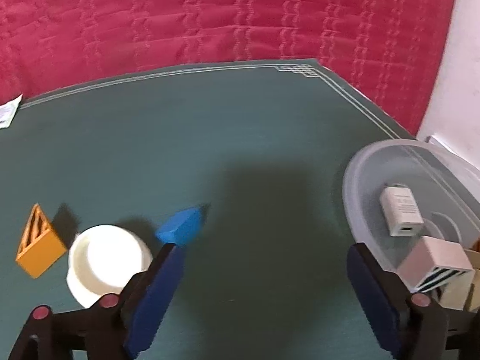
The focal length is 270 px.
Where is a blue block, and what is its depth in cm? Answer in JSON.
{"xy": [184, 225], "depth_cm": 18.1}
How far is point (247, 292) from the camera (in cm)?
17.1
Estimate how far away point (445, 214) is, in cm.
24.0
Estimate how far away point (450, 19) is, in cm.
59.5
